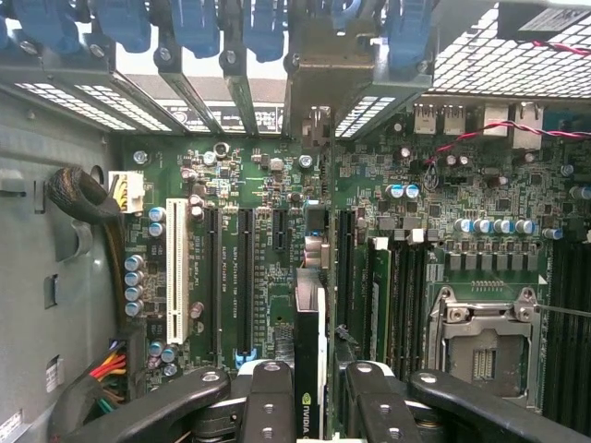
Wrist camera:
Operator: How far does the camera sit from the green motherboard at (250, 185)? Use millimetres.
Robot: 224 mm.
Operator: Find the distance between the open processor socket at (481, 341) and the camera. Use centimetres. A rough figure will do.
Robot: 24 cm.
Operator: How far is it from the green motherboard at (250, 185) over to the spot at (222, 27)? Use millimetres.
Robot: 123 mm.
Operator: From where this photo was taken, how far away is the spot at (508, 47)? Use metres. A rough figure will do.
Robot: 0.13 m.
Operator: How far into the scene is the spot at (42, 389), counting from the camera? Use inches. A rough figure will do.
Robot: 6 in.
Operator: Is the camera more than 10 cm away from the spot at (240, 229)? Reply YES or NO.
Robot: YES.
